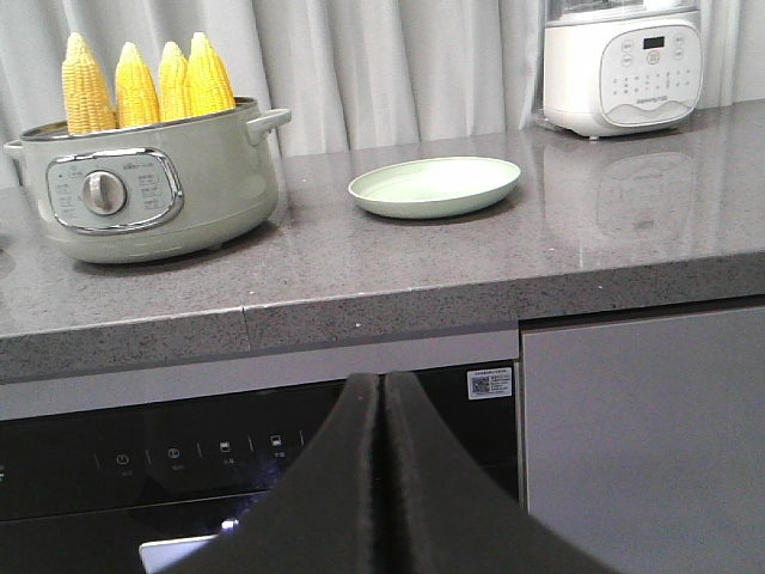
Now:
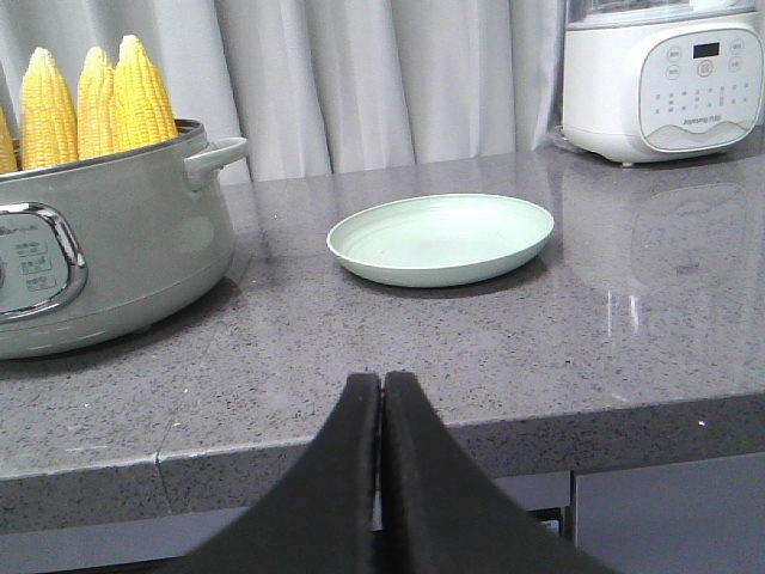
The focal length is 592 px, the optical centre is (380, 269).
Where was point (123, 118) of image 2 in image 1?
[197, 95]
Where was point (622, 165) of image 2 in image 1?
[589, 139]
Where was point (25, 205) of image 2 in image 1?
[142, 149]
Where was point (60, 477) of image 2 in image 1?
[179, 320]
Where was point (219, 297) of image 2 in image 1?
[266, 230]
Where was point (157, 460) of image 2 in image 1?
[243, 309]
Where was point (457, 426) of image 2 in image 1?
[438, 288]
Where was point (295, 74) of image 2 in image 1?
[319, 66]
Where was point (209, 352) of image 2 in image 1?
[267, 258]
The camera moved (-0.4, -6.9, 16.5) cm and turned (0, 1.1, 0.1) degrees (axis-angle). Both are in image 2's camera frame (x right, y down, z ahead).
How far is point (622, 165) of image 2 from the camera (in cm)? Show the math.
In image 1: (589, 139)
Lens distortion: small
With the camera's turn undone = (589, 139) rotated by (0, -1.1, -0.1) degrees = (576, 139)
Shift in x = 576 - 622 = -46 px
Pixels from centre = 576 - 380 = 196 px
Depth = (focal length · move right - pixels from centre · move ahead) / shift = (592 · (-0.4) - 196 · 16.5) / (-46) = (-236.8 - 3234) / (-46) = -3470.8 / (-46) = 75.5 cm
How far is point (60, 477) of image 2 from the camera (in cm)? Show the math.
In image 1: (179, 320)
Lens distortion: small
With the camera's turn undone = (179, 320) rotated by (0, -1.1, -0.1) degrees = (166, 321)
Shift in y = 321 - 477 = -156 px
Pixels from centre = 321 - 269 = 52 px
Depth = (focal length · move down - pixels from centre · move ahead) / shift = (592 · (-6.9) - 52 · 16.5) / (-156) = (-4084.8 - 858) / (-156) = -4942.8 / (-156) = 31.7 cm
